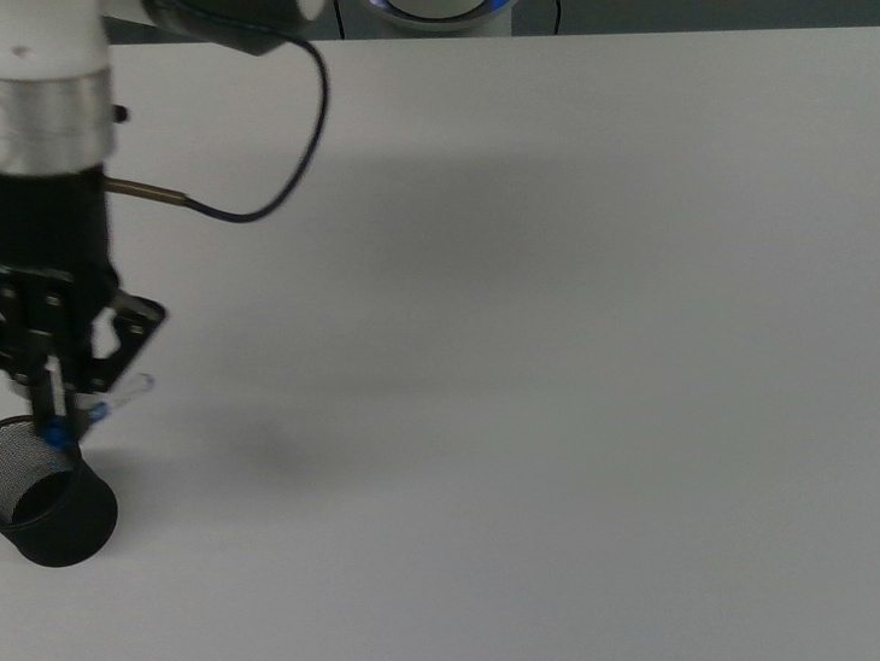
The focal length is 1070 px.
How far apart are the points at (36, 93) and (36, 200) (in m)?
0.058
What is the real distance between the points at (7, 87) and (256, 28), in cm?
12.8
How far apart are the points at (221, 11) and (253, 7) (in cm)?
1.7
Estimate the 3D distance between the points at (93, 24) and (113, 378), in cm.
19.6
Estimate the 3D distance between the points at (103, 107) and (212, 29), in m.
0.076
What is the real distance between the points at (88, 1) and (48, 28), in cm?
2.5
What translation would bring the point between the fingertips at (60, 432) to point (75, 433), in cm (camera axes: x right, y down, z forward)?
1.4, 0.1, -1.2
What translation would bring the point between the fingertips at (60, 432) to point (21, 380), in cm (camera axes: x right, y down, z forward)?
-0.9, -3.0, -3.3
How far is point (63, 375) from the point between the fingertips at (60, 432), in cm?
5.4
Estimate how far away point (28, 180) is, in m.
0.544
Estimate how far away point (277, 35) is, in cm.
57.9
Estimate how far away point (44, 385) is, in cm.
64.9
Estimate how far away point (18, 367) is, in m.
0.627
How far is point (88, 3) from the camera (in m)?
0.514
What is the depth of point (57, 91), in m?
0.516
